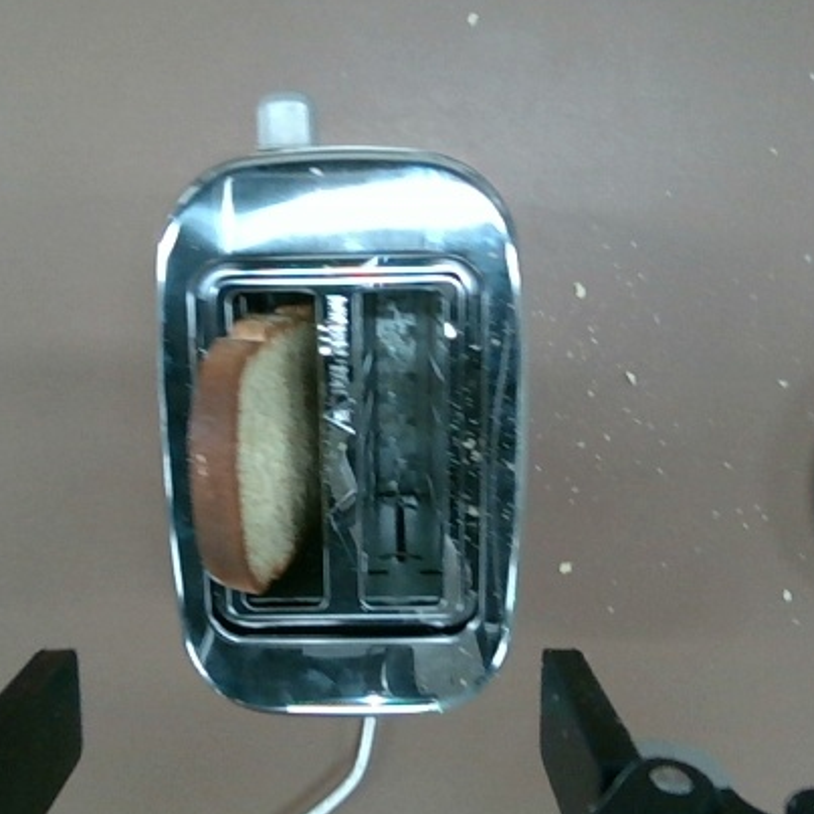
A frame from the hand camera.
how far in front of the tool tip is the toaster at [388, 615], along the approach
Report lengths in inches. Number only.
6.8

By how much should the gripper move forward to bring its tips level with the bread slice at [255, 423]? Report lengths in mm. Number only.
138

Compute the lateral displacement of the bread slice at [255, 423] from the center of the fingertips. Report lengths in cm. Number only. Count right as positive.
-3.1

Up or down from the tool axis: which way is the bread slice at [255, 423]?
up

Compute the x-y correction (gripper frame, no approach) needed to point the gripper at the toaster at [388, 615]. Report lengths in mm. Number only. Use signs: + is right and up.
22, -60

